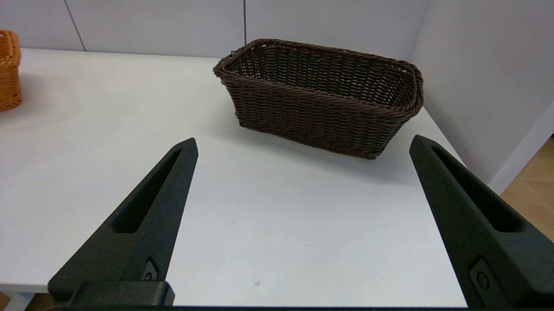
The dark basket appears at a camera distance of thirty-five centimetres.
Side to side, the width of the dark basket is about twenty-six centimetres.
